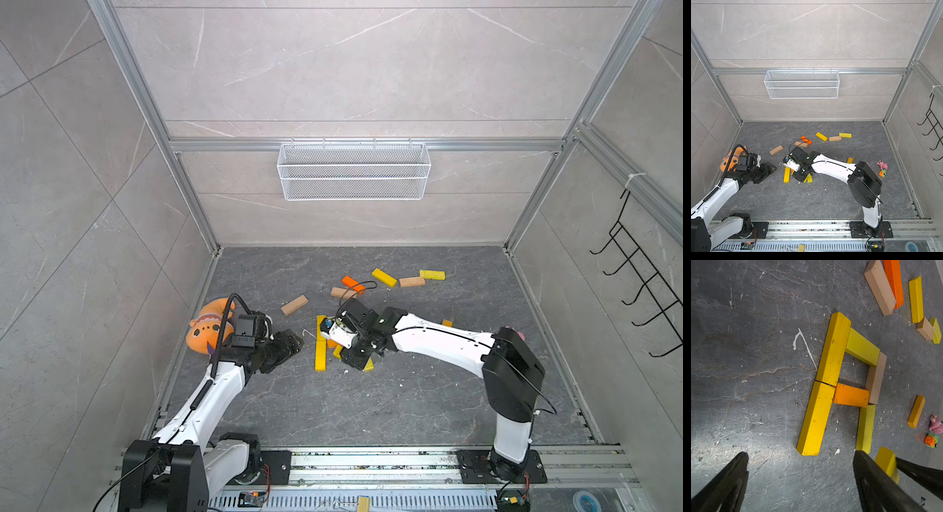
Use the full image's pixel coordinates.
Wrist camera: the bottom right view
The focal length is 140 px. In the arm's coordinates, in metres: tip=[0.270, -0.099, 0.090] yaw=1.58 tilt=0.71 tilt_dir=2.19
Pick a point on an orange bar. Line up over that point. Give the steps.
Orange bar: pixel (851, 396)
Going straight down, the gripper lands at: (761, 424)
Error right in the picture ≈ 0.138 m
Error up in the picture ≈ 0.017 m
Picture right, in the arm's axes = (cos(yaw), sin(yaw)) = (cos(1.58), sin(1.58)) = (-0.009, 1.000)
Picture up, in the arm's axes = (-sin(yaw), cos(yaw)) = (-1.000, -0.009)
Move = error right × picture right + error up × picture up = 0.138 × (-0.009, 1.000) + 0.017 × (-1.000, -0.009) = (-0.018, 0.138) m
Goal = tip + move = (0.270, -0.099) + (-0.018, 0.138) = (0.252, 0.039) m
Distance to move = √((-0.018)² + 0.138²) = 0.139 m
Lined up already (within 0.02 m)? 0.139 ≥ 0.02, so no
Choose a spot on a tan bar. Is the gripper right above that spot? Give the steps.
Tan bar: pixel (877, 379)
Going straight down, the gripper lands at: (761, 424)
Error right in the picture ≈ 0.207 m
Error up in the picture ≈ 0.040 m
Picture right, in the arm's axes = (cos(yaw), sin(yaw)) = (cos(1.58), sin(1.58)) = (-0.009, 1.000)
Picture up, in the arm's axes = (-sin(yaw), cos(yaw)) = (-1.000, -0.009)
Move = error right × picture right + error up × picture up = 0.207 × (-0.009, 1.000) + 0.040 × (-1.000, -0.009) = (-0.042, 0.207) m
Goal = tip + move = (0.270, -0.099) + (-0.042, 0.207) = (0.228, 0.108) m
Distance to move = √((-0.042)² + 0.207²) = 0.211 m
Lined up (within 0.02 m)? 0.211 ≥ 0.02, so no
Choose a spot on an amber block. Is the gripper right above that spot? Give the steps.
Amber block: pixel (916, 411)
Going straight down, the gripper lands at: (761, 424)
Error right in the picture ≈ 0.438 m
Error up in the picture ≈ -0.057 m, after correcting for the viewing angle (in raw pixels, the point is above the landing spot)
Picture right, in the arm's axes = (cos(yaw), sin(yaw)) = (cos(1.58), sin(1.58)) = (-0.009, 1.000)
Picture up, in the arm's axes = (-sin(yaw), cos(yaw)) = (-1.000, -0.009)
Move = error right × picture right + error up × picture up = 0.438 × (-0.009, 1.000) + (-0.057) × (-1.000, -0.009) = (0.053, 0.439) m
Goal = tip + move = (0.270, -0.099) + (0.053, 0.439) = (0.323, 0.340) m
Distance to move = √(0.053² + 0.439²) = 0.442 m
Lined up (within 0.02 m)? 0.442 ≥ 0.02, so no
